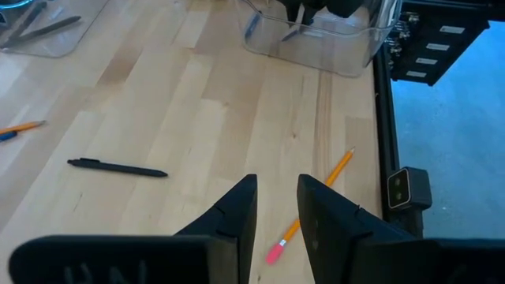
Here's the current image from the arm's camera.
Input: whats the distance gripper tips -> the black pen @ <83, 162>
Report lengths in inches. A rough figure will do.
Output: Looks like 14 inches.
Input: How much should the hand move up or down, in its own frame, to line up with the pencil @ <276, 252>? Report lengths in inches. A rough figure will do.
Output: Shift 7 inches down.
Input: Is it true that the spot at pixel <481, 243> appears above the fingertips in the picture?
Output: No.
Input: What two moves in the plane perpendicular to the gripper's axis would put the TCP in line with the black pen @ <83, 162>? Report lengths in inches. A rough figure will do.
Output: Move 10 inches left and 4 inches down.
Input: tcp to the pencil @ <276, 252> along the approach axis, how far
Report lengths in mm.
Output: Roughly 145 millimeters ahead of the tips.
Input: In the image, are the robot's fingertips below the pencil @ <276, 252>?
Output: No.
